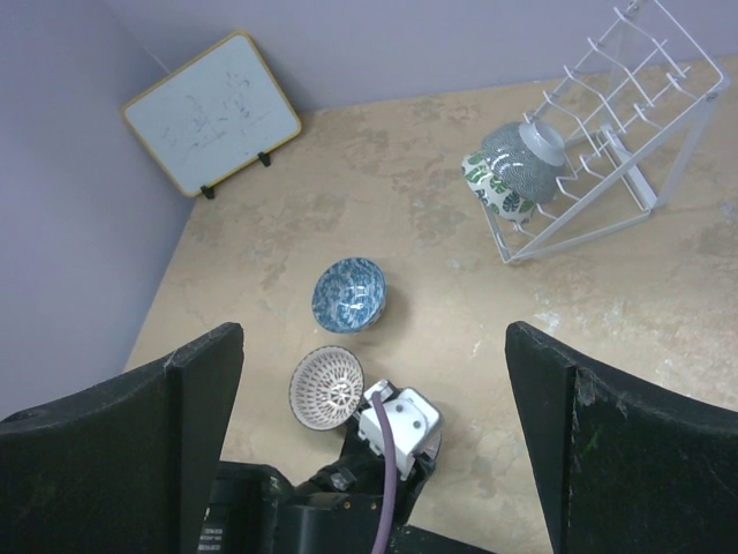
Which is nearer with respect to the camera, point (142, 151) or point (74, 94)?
point (74, 94)

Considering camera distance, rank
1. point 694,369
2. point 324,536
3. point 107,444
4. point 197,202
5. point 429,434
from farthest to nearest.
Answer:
point 197,202 → point 694,369 → point 429,434 → point 324,536 → point 107,444

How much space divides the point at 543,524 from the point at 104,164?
930 millimetres

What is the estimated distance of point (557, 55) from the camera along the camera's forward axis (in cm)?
71.1

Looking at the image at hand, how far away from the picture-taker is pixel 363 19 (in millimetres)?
739

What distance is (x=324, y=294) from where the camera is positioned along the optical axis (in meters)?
0.685

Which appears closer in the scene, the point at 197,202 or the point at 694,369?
the point at 694,369

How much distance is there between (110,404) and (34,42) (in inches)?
36.89

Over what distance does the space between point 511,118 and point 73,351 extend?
0.871m

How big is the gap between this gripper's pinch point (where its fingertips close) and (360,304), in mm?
546

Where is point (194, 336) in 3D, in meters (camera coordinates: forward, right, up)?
(0.829, -0.336, -0.098)

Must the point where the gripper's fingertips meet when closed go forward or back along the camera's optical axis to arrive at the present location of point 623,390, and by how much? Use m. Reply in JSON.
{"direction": "back", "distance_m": 0.064}

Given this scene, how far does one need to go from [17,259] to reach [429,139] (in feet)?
2.344

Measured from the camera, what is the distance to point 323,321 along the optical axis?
663mm

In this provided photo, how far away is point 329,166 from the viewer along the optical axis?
0.867 metres

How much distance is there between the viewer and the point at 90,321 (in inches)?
33.02

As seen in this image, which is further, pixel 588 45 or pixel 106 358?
pixel 106 358

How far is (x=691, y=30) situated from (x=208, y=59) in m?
0.790

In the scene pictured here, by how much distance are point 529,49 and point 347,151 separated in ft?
1.167

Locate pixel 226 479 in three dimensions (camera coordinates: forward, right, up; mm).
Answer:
(321, -108, -140)

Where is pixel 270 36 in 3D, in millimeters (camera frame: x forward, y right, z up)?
(819, -195, 450)

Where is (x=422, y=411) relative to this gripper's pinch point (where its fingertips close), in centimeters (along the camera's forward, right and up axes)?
(21.7, 3.8, -8.8)

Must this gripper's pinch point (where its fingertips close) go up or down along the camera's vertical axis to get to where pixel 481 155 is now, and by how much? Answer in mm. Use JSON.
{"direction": "up", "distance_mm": 176}

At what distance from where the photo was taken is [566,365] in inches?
3.96

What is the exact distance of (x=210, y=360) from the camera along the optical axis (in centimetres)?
12.3

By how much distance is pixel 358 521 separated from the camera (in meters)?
0.300

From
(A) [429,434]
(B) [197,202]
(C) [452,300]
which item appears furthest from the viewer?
(B) [197,202]
